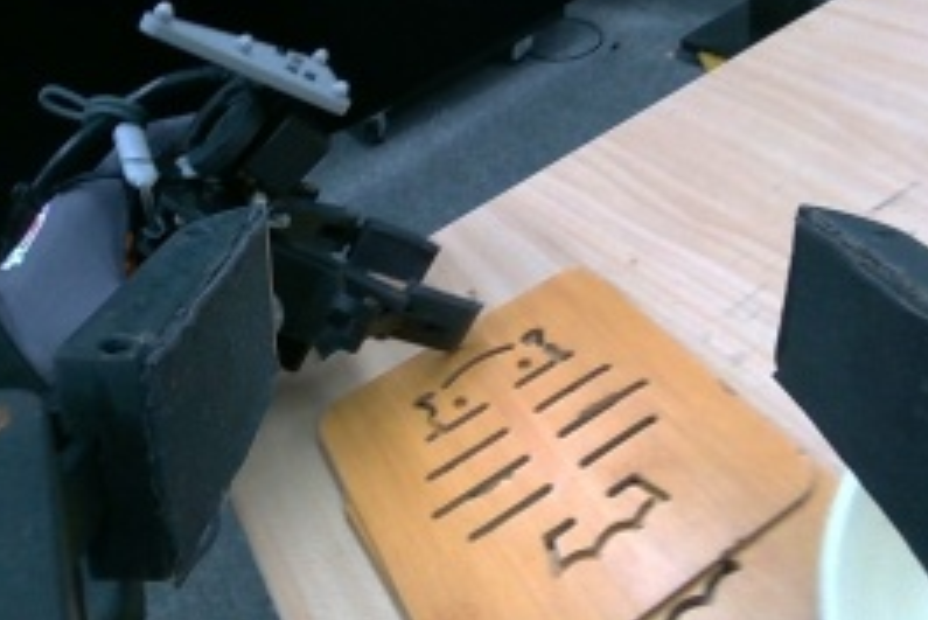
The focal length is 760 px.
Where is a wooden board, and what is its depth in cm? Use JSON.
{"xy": [569, 478], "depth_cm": 27.2}
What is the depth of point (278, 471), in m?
0.320
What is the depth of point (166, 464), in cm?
6.8
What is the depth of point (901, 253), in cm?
8.3
